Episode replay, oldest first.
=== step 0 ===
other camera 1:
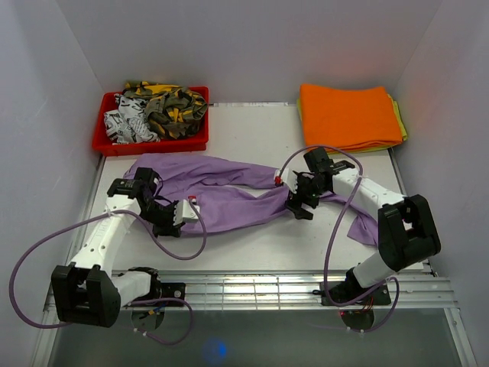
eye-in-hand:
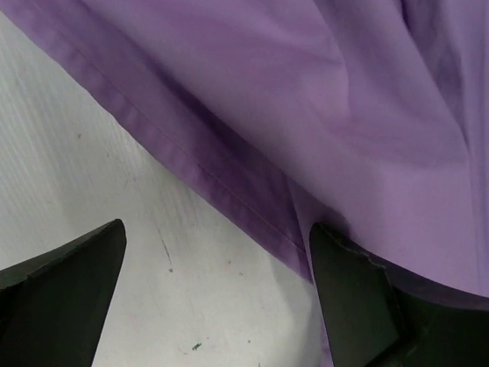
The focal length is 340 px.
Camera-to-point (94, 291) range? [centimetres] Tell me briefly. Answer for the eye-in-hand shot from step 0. Estimated at 11.5 cm.
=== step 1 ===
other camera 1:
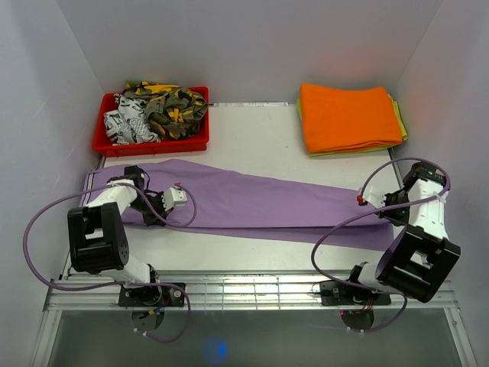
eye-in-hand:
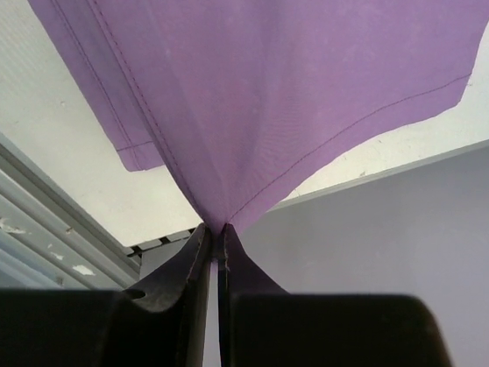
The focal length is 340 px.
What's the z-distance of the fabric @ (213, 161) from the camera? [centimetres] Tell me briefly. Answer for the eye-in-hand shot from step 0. It's roughly 16.9 cm from the lens.
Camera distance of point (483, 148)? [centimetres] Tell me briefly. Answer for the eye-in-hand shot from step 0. About 17.2 cm.
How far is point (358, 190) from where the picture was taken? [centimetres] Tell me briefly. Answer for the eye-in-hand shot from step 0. 15.0 cm or so.
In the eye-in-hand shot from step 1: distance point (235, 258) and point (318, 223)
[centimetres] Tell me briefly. 20.0 cm or so.
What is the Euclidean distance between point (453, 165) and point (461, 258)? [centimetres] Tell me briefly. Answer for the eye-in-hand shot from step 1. Best guess: 6.9 cm.
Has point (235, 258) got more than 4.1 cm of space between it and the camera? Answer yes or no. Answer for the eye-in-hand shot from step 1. yes
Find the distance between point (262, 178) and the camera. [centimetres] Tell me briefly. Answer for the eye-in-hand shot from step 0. Around 17.5 cm.
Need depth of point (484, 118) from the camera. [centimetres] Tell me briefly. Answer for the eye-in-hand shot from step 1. Estimated at 22.8 cm.
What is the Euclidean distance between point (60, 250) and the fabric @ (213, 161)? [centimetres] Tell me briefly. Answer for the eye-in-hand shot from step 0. Straight line: 8.4 cm.
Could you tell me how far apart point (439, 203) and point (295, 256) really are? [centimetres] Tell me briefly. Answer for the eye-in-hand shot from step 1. Roughly 12.1 cm in a straight line.
